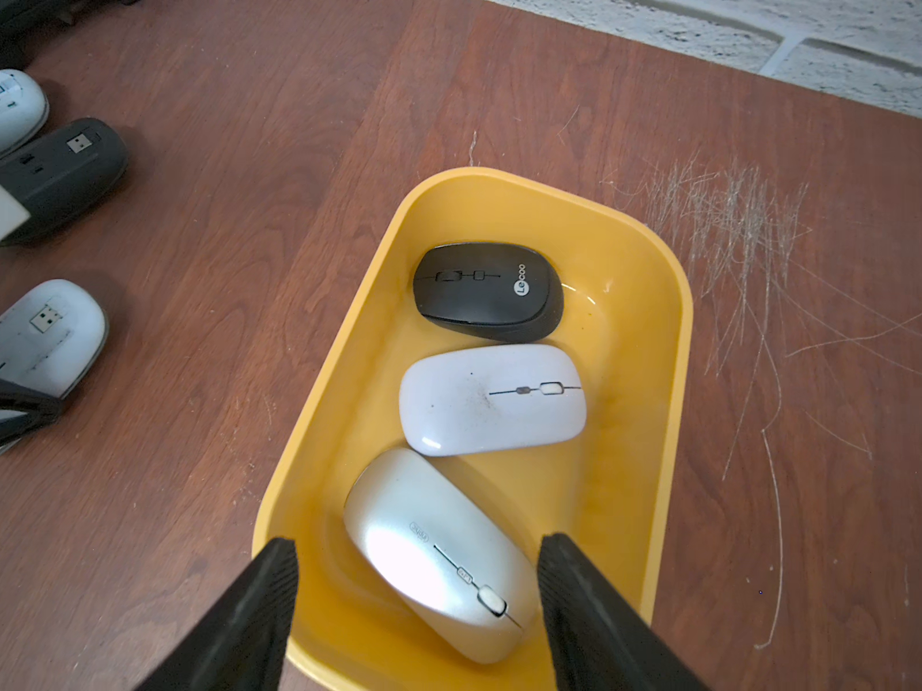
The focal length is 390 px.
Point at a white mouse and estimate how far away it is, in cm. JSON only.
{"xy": [491, 397], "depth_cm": 22.3}
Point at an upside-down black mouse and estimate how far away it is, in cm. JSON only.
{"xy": [59, 173], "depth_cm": 26.6}
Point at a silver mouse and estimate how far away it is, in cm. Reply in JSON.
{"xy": [438, 551], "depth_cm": 19.6}
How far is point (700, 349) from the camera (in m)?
0.267
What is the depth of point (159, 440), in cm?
23.4
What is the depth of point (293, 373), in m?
0.250
